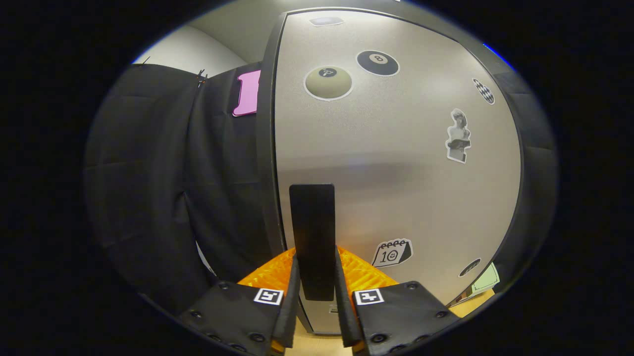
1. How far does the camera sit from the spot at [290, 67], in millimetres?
122 mm from the camera.
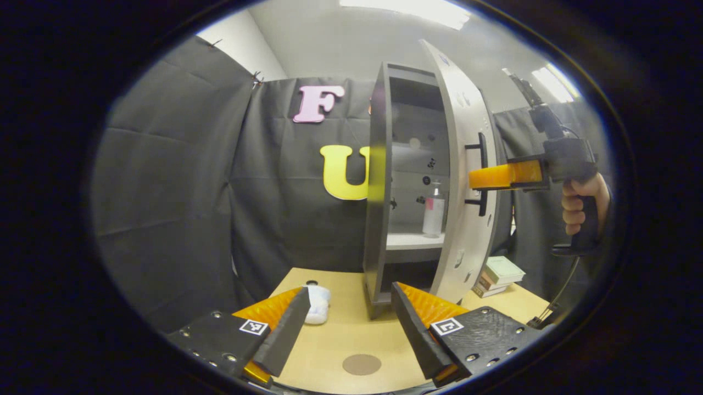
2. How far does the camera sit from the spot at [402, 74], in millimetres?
427 mm from the camera.
